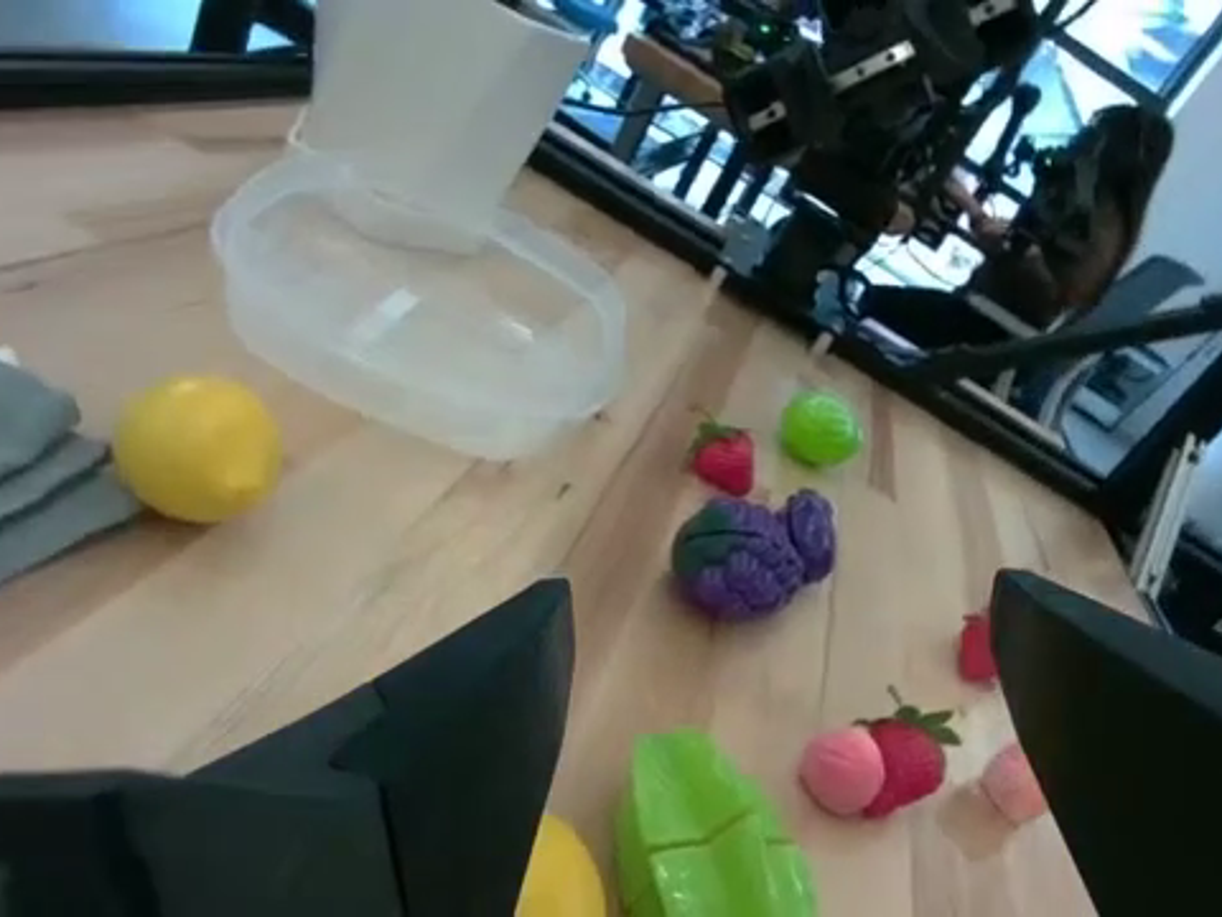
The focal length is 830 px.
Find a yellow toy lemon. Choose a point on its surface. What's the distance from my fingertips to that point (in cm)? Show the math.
Where the fingertips would meet: at (779, 611), depth ≈ 11.0 cm
Yellow toy lemon: at (194, 436), depth ≈ 23.4 cm
Forward = object depth − fingertip depth = 23.4 − 11.0 = 12.4 cm
Right of the fingertips ≈ -15.5 cm
Down from the fingertips ≈ -2.8 cm
Distance = √(forward² + right² + down²) = √(12.4² + (-15.5)² + (-2.8)²) = 20.0 cm
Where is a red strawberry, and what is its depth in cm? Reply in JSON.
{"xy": [721, 454], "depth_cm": 43.5}
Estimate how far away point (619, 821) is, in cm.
23.5
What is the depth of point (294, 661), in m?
0.237
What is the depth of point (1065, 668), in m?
0.086
